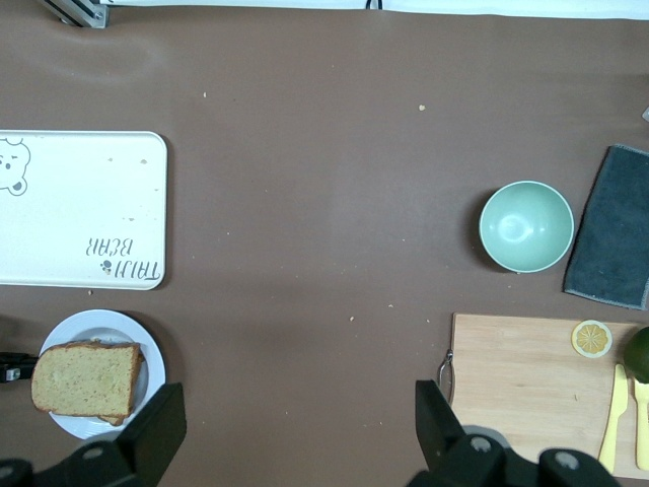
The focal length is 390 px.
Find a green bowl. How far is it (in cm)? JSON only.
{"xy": [526, 226], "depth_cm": 60.6}
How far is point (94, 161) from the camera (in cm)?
66.8
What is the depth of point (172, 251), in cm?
66.4
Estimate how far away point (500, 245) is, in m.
0.609
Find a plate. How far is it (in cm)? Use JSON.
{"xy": [142, 344], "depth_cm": 63.9}
